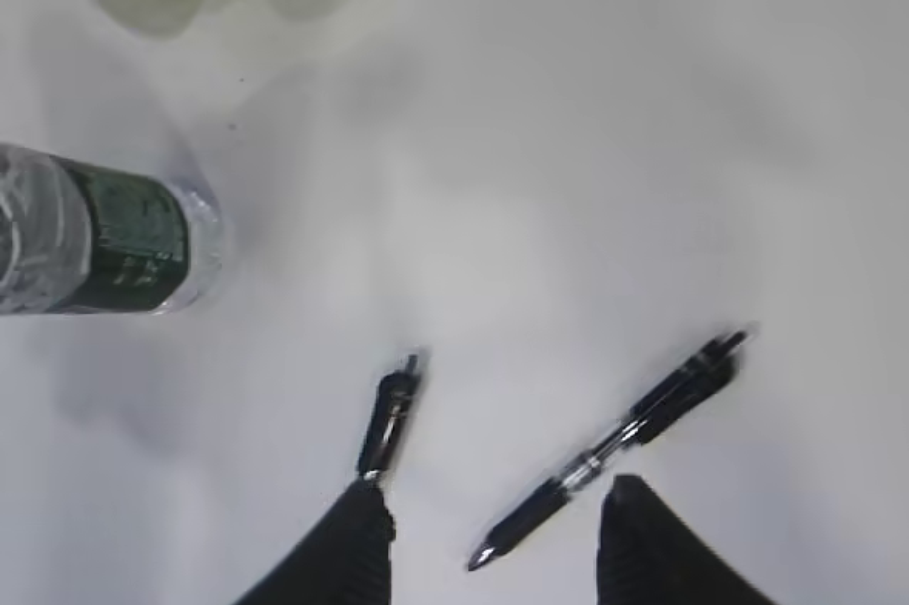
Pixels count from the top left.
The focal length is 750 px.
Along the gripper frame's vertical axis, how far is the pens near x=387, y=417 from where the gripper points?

8.7 centimetres down.

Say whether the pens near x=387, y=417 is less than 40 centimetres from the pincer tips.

Yes.

